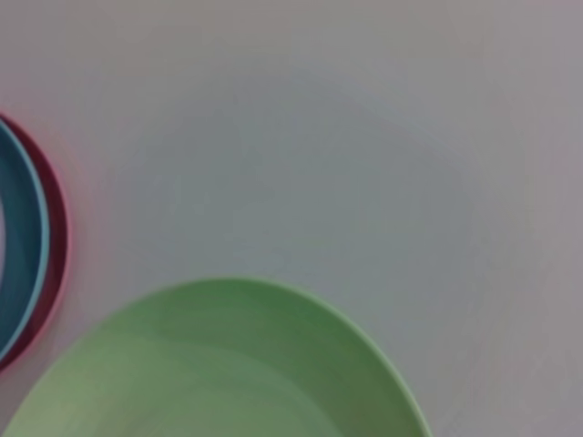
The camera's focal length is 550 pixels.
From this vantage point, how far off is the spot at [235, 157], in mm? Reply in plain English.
The spot at [235, 157] lies at roughly 355 mm from the camera.
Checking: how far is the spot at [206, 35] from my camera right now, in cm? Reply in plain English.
From the viewpoint of this photo, the spot at [206, 35] is 35.0 cm away.
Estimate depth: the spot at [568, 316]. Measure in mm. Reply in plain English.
The z-distance from the camera to the spot at [568, 316] is 321 mm.
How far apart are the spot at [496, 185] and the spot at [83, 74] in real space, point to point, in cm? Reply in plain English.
The straight-line distance between the spot at [496, 185] and the spot at [83, 74] is 26.9 cm.
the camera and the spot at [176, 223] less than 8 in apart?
no
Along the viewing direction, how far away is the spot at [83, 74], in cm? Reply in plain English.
Relative to the camera, the spot at [83, 74] sits at a depth of 36.1 cm.
